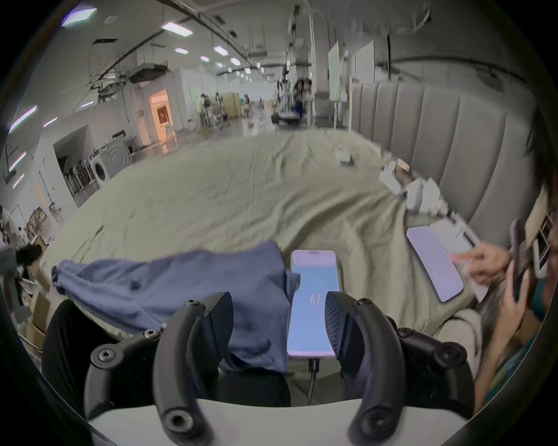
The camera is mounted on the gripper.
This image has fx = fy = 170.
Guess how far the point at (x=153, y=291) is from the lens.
239 mm.

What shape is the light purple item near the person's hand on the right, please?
It is a flat rectangle with rounded corners.

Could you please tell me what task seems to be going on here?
The gripper seems to be handling a blue-grey cloth on a large flat surface, perhaps to fold or straighten it.

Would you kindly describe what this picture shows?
A wide-angle view from a dark gripper shows a large beige fabric-covered surface with a grey padded panel, a blue-grey cloth, phone-like devices and a person's hands at the right, inside a big room with ceiling lights.

